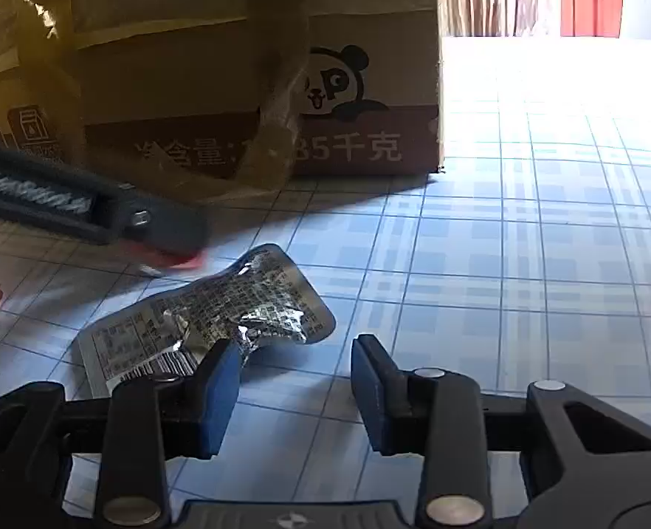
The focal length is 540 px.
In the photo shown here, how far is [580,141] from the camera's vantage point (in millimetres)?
266

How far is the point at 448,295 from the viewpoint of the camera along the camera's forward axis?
197 millimetres

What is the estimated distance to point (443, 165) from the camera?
25.1 cm

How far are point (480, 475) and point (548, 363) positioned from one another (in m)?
0.113

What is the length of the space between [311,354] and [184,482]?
5.8cm

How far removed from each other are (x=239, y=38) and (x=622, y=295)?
184mm

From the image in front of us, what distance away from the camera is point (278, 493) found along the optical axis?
147 mm

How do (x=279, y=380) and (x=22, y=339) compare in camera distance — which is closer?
(x=279, y=380)

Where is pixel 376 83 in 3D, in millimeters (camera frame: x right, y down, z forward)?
(22, -76, 225)

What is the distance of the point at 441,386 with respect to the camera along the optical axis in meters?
0.094

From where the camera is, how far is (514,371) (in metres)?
0.168

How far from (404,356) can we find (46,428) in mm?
125

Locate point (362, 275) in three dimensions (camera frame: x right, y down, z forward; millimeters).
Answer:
(14, 4, 212)

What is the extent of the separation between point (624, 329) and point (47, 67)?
0.897ft

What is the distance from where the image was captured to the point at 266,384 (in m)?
0.166

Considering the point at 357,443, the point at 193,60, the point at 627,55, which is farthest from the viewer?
the point at 627,55

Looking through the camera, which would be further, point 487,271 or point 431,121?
point 431,121

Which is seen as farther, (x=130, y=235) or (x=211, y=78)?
(x=211, y=78)

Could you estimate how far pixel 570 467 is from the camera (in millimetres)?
66

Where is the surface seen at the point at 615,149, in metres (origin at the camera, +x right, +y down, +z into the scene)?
(0.152, -0.056, 0.256)

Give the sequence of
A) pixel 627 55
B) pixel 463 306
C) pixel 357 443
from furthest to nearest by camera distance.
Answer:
pixel 627 55, pixel 463 306, pixel 357 443

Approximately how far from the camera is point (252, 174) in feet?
0.784

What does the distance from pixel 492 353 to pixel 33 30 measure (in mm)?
243
